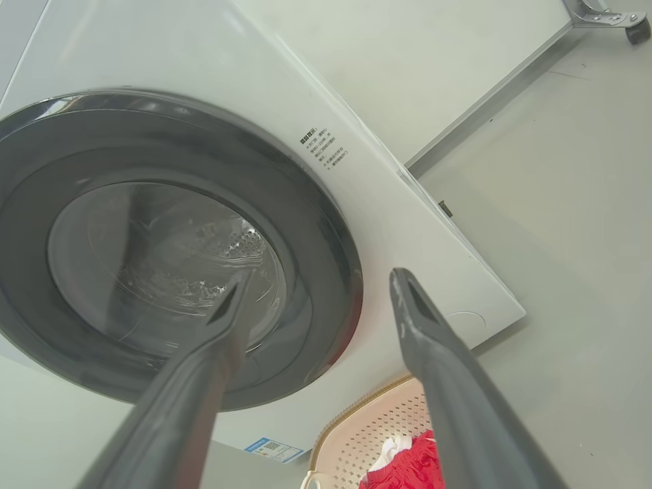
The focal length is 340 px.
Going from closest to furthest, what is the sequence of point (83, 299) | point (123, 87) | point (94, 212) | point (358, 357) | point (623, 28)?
point (123, 87) → point (94, 212) → point (83, 299) → point (358, 357) → point (623, 28)

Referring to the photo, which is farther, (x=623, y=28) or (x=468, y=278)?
(x=623, y=28)

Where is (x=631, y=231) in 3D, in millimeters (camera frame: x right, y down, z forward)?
(491, -21, 516)

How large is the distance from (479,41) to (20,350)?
45.69 inches

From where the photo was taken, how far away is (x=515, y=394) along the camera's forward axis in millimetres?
487

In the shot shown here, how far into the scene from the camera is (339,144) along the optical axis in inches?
15.11

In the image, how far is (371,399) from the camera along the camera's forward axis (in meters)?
0.493

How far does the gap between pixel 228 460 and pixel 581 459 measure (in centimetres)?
93.5

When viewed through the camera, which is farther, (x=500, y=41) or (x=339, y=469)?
(x=500, y=41)

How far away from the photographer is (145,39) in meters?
0.318

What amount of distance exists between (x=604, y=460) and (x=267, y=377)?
1.509ft

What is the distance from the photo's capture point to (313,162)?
0.390 metres

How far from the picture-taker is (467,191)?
91.1 cm

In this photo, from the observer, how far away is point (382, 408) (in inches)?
19.53

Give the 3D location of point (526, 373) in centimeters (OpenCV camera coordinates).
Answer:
(31.4, 20.1, 49.9)

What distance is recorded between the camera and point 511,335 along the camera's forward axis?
0.557m

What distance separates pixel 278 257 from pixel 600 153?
0.674 m
